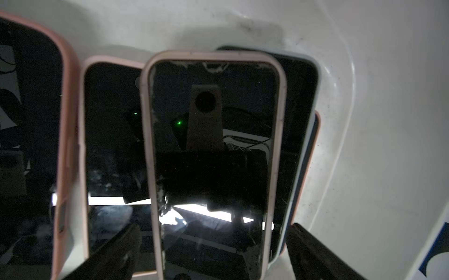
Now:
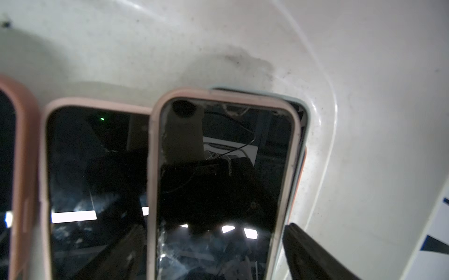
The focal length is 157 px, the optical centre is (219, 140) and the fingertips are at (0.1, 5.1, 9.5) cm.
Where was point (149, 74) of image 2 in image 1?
[167, 39]
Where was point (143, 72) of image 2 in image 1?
[162, 37]
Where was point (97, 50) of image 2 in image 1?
[123, 17]
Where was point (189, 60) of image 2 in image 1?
[203, 26]
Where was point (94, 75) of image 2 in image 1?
[121, 39]
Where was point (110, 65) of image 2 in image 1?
[134, 30]
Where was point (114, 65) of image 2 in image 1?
[137, 31]
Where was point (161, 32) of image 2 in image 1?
[178, 0]
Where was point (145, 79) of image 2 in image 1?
[164, 44]
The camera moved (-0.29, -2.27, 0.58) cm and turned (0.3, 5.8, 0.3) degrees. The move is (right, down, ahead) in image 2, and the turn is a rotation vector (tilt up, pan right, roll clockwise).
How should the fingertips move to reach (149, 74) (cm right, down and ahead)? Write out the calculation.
Match in image 1: (167, 39)
Lens distortion: small, but non-square pixels can throw off triangulation
Depth: about 8.7 cm
Right of the camera: about -3.9 cm
Down from the camera: about -3.4 cm
From the fingertips = (right, down, depth) - fingertips = (-3.9, -3.4, 8.7) - (0.1, 5.1, 9.5) = (-4.0, -8.5, -0.8) cm
Is that point where the fingertips would close? no
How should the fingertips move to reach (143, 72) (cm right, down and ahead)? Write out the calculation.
Match in image 1: (162, 37)
Lens distortion: small, but non-square pixels can throw off triangulation
Depth: about 8.5 cm
Right of the camera: about -4.1 cm
Down from the camera: about -3.4 cm
From the fingertips = (right, down, depth) - fingertips = (-4.1, -3.4, 8.5) - (0.1, 5.1, 9.5) = (-4.2, -8.5, -1.0) cm
Is that point where the fingertips would close? no
